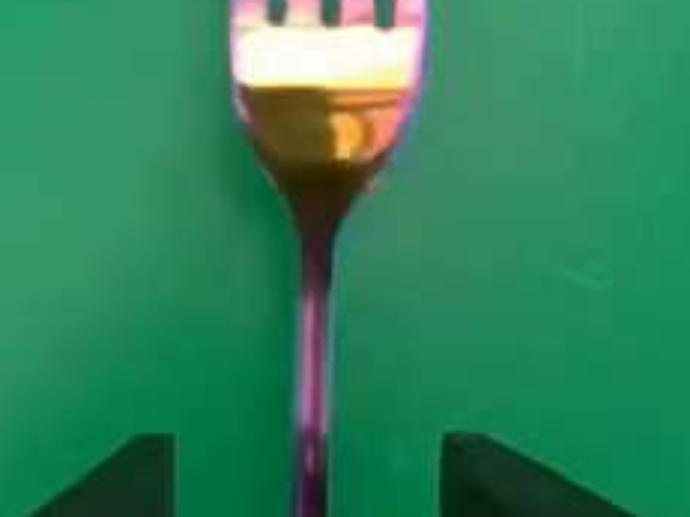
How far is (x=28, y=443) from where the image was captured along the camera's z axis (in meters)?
0.132

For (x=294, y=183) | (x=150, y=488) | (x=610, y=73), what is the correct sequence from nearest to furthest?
(x=150, y=488) → (x=294, y=183) → (x=610, y=73)

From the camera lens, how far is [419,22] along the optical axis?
0.448 feet

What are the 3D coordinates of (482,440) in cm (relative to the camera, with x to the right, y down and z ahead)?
(1.4, 1.9, 10.4)

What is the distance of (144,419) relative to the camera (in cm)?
13.4

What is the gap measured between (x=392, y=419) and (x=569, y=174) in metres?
0.045

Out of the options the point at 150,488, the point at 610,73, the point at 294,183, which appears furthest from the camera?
the point at 610,73

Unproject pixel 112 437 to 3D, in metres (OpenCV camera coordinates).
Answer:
(-0.033, 0.025, 0.133)

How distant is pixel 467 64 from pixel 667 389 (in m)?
0.056

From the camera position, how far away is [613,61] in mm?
153

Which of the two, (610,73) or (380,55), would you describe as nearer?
(380,55)

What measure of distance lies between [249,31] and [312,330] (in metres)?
0.041

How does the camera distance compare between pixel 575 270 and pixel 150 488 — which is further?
pixel 575 270

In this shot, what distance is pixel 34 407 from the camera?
132 mm

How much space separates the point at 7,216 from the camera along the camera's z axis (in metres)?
0.136

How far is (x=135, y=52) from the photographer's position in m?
0.142

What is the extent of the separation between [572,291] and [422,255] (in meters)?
0.023

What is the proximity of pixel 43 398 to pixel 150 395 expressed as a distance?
0.015 meters

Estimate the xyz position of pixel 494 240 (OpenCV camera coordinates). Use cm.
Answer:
(2.1, -0.2, 14.6)

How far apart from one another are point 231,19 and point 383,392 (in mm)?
58

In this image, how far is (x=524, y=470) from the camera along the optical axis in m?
0.094

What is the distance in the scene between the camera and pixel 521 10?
0.152 metres
